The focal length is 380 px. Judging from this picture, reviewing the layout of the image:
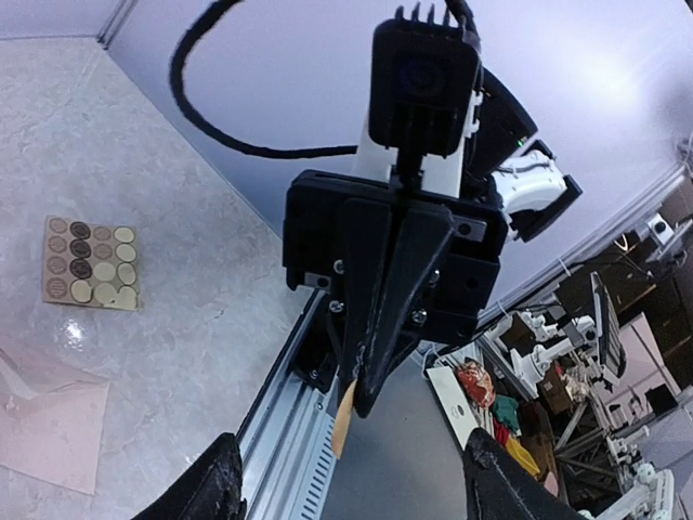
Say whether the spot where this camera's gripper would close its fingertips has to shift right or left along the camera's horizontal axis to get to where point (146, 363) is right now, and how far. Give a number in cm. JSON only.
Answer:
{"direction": "left", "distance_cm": 20.8}

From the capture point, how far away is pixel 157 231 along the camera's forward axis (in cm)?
46.6

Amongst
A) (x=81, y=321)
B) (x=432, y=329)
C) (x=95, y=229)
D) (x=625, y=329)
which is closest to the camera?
(x=432, y=329)

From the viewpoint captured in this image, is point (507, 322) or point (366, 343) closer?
point (366, 343)

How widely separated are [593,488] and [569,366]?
1.242 m

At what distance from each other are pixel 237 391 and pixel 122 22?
0.800 meters

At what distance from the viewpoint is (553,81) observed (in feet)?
1.808

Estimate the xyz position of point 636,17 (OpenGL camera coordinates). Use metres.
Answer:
(0.524, 0.441, -0.454)

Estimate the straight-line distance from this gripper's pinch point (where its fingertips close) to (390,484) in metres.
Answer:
0.488

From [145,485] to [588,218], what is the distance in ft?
2.601

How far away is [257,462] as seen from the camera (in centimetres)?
37.2

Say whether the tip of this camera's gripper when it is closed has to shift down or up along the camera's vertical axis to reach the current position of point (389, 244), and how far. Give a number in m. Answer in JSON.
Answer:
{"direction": "up", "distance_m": 0.057}

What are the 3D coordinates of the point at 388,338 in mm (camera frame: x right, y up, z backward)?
(12, -23, -112)

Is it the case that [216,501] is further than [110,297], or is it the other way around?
[110,297]

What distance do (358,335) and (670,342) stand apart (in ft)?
16.696

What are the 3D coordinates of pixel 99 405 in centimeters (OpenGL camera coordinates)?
(-22.6, -13.2, -28.0)

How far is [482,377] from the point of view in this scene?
0.874m

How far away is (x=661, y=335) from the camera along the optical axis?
11.331 feet

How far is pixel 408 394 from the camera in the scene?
68.2 centimetres

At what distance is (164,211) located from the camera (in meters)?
0.496

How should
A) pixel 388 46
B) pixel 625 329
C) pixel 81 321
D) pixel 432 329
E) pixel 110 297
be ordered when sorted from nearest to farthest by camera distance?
pixel 388 46, pixel 432 329, pixel 81 321, pixel 110 297, pixel 625 329

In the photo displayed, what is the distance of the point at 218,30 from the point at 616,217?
85.2 centimetres

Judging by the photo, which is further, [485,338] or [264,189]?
[485,338]

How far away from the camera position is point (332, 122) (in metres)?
0.660

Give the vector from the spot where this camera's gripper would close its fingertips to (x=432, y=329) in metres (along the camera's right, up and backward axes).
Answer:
(0.038, 0.019, -0.078)

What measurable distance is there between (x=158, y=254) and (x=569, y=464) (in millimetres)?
3811

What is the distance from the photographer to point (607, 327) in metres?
0.559
